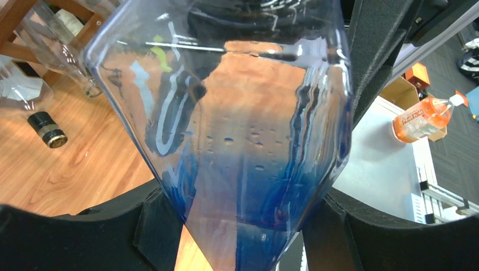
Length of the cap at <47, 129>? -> about 63 millimeters
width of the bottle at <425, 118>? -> about 106 millimeters
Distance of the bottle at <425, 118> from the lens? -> about 751 millimeters
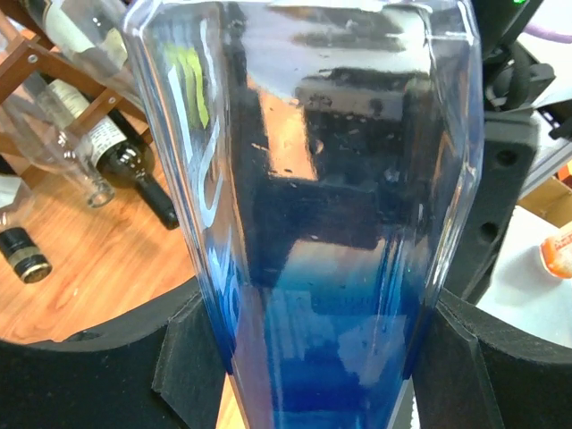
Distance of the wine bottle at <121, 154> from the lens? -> about 457 millimeters
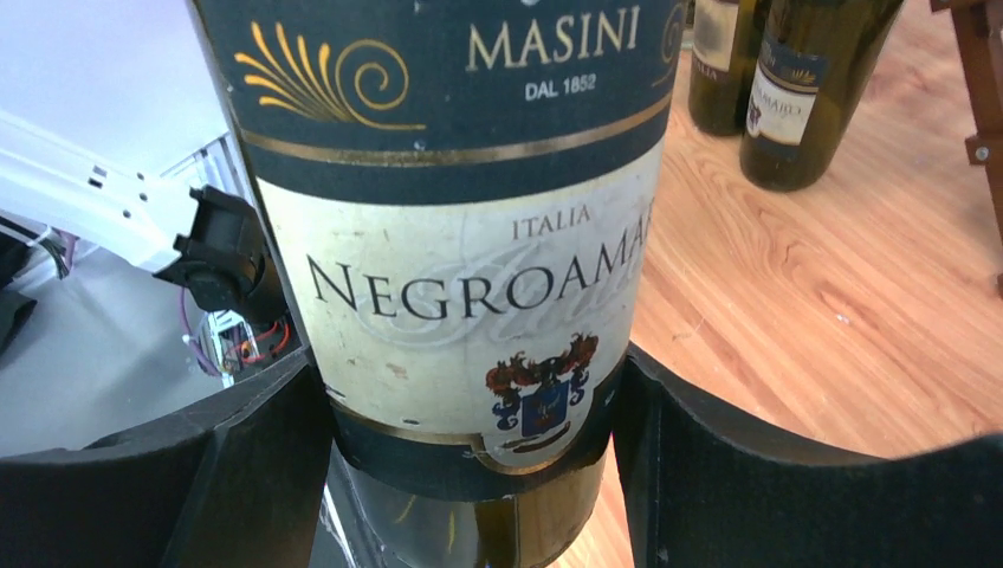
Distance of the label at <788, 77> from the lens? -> about 345 millimeters
